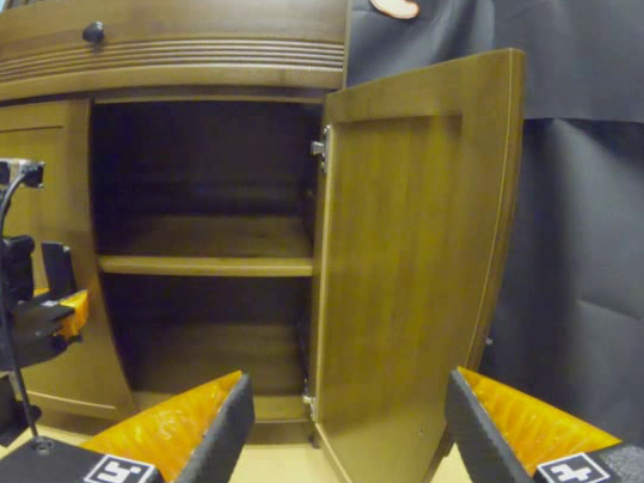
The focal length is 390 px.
[request] Give an estimate of the distance between the cabinet at x=152, y=150 and the bare shelf at x=206, y=260.
[reply] 39.1 cm.
[request] which of the bare shelf at x=206, y=260 and the cabinet at x=152, y=150 does the camera see from farther away
[reply] The cabinet.
[request] Identify whichever of the spot at pixel x=368, y=404 and the spot at pixel x=513, y=16 lies farther from the camera.
[reply] The spot at pixel x=513, y=16.
[request] Is the spot at pixel x=595, y=408 more distant from the camera than 200 cm? Return a boolean.
[reply] False
[request] Which of the two, the spot at pixel x=136, y=226 or the spot at pixel x=331, y=309, is further from the camera?
[reply] The spot at pixel x=136, y=226.
